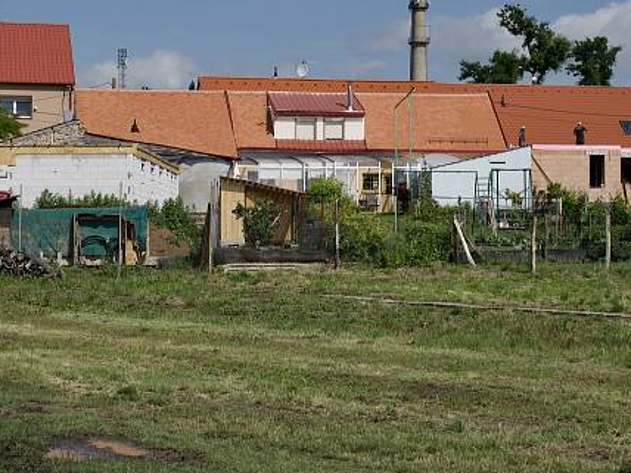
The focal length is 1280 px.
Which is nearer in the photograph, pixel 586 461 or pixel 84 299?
pixel 586 461

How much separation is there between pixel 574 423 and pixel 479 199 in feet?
113

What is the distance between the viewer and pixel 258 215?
1460 inches

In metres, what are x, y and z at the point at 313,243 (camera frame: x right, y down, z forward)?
(-0.06, 0.20, 34.50)

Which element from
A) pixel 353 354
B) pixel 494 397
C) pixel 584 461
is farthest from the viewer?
pixel 353 354

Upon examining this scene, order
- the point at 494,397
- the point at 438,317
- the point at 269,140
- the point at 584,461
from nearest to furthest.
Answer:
the point at 584,461
the point at 494,397
the point at 438,317
the point at 269,140

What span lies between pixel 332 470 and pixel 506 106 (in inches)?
2458

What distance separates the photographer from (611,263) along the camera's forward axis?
32.9 m

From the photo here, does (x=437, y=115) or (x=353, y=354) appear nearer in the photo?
(x=353, y=354)

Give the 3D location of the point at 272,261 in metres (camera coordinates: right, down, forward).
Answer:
(-1.12, 0.64, 32.93)

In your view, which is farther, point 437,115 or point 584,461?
point 437,115

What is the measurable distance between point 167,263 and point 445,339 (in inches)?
586

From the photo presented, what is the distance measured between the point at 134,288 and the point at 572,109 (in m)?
48.4

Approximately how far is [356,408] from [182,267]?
20.0m

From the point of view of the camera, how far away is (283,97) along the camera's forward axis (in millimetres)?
66605

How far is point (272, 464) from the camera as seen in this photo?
974 cm

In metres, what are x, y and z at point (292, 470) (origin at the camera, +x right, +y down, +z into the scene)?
(-0.17, 1.73, 9.57)

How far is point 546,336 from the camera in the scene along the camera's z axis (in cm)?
1918

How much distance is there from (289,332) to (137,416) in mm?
8774

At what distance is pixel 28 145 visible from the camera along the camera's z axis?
1657 inches

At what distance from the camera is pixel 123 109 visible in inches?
2600

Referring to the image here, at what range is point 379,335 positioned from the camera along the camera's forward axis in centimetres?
2002

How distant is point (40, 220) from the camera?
33384 millimetres
